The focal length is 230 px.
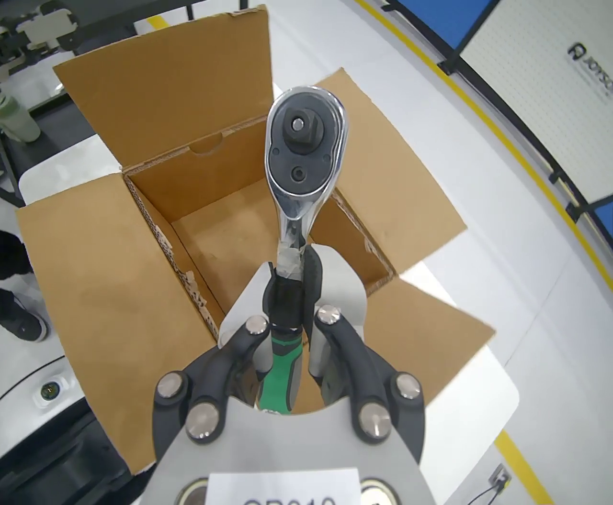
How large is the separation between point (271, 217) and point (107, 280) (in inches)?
11.14

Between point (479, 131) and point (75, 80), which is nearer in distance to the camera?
point (75, 80)

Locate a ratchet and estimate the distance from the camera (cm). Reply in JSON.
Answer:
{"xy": [303, 144], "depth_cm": 9.8}

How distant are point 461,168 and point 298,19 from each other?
5.378 ft

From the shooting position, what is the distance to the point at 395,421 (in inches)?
2.42

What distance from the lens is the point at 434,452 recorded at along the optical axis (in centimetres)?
40.2

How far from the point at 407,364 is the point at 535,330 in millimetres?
1729

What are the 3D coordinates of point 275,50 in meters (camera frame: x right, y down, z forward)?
(-0.188, -1.367, 1.494)

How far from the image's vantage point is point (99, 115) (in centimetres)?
21.7

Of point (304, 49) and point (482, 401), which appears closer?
point (482, 401)

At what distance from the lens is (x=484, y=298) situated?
1.290 meters

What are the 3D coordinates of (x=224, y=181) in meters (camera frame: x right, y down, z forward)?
(-0.139, -0.123, 0.405)

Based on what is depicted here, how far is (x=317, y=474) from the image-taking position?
4.8cm

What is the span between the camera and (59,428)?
0.554 m

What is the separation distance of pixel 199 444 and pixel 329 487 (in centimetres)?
3.1

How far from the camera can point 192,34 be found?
211 mm

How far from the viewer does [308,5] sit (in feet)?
5.587

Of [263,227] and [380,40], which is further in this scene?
[380,40]

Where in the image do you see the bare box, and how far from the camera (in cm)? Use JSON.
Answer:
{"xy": [215, 191], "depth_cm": 41.9}
